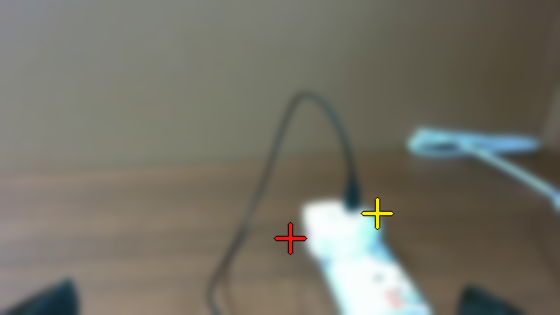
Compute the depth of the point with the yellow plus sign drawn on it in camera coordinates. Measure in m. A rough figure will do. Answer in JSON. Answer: {"estimate_m": 0.49}
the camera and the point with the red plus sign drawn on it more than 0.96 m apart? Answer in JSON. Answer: {"estimate": false}
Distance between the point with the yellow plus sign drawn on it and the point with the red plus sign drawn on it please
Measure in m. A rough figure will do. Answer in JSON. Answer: {"estimate_m": 0.12}
